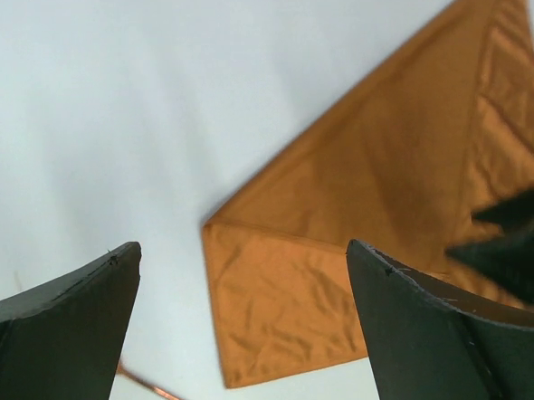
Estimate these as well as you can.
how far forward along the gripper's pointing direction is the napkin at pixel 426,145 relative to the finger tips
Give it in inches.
Something like 10.0 in.
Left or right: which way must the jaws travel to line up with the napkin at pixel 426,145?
Hmm, right.
